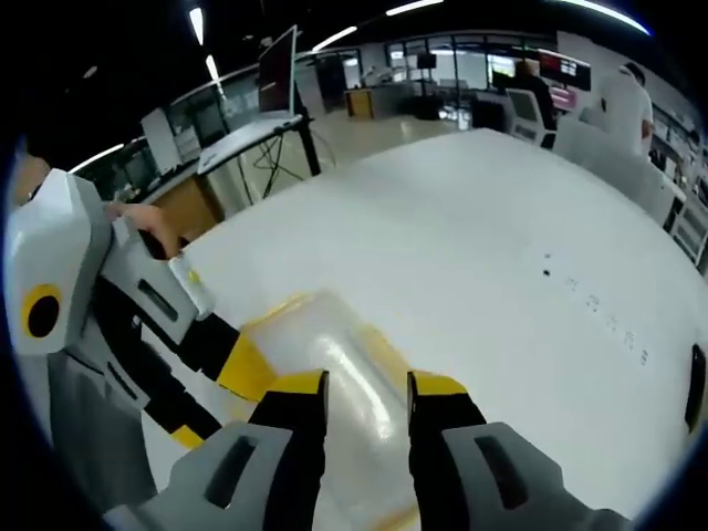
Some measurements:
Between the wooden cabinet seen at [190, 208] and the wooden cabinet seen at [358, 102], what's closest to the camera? The wooden cabinet seen at [190, 208].
